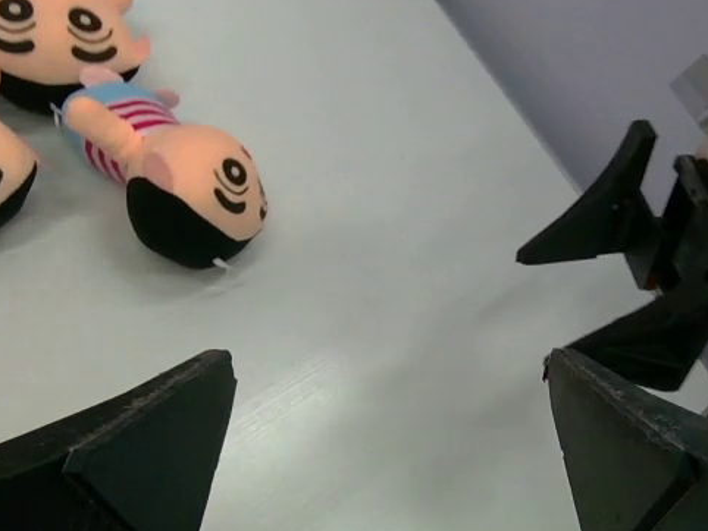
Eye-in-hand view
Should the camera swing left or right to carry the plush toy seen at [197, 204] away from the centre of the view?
right

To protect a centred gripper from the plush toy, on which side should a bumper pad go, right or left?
left

